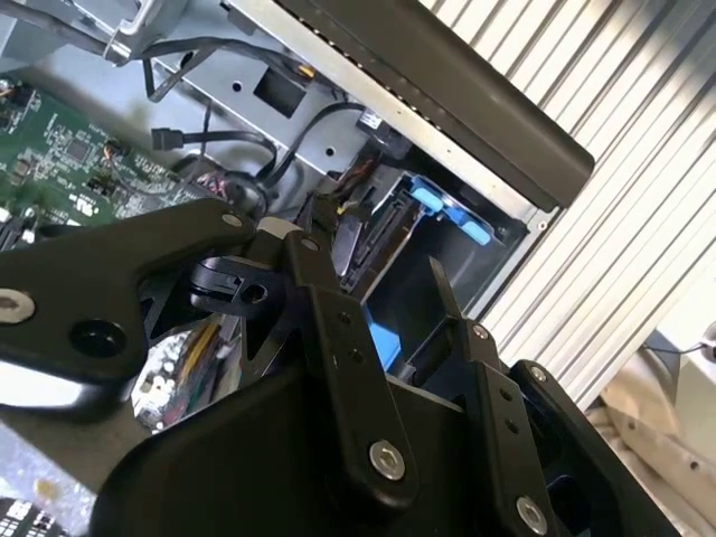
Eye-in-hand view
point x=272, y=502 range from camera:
5.8 cm
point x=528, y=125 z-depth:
19.9 cm
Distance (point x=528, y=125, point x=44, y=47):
26.0 cm
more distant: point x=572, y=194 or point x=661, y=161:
Point x=661, y=161
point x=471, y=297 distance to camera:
23.4 cm
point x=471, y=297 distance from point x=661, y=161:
29.4 cm
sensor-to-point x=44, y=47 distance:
24.2 cm
